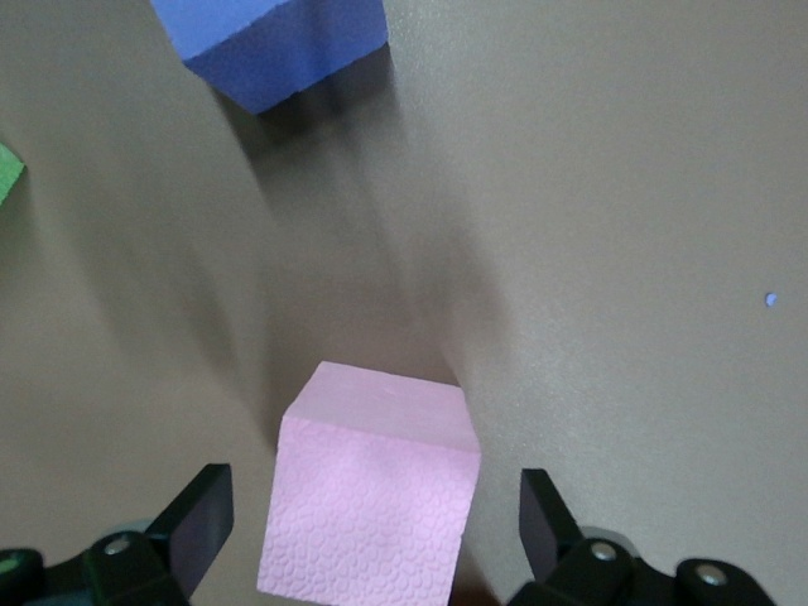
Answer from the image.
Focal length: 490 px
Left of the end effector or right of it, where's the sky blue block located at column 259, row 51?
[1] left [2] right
[1] left
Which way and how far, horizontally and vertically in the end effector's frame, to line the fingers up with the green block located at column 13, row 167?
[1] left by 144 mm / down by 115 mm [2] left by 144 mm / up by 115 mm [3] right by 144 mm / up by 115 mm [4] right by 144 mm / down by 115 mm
[2] left by 144 mm / up by 115 mm
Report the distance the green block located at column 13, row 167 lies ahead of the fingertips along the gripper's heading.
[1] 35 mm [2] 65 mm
[1] 35 mm
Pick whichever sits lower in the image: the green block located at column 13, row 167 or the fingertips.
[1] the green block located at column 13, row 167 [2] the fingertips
[2] the fingertips
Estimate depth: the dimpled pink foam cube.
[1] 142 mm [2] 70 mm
[1] 142 mm
